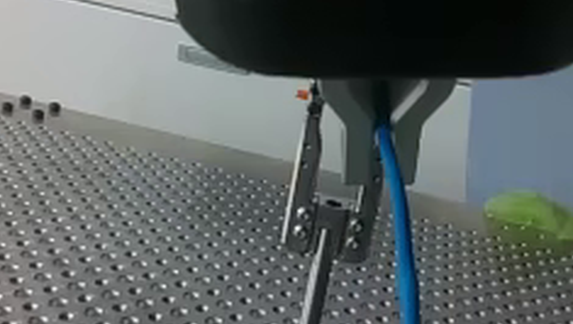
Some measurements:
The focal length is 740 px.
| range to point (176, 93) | 118.1 cm |
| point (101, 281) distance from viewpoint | 43.2 cm |
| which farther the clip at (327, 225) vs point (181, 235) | Point (181, 235) |
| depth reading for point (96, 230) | 49.1 cm |
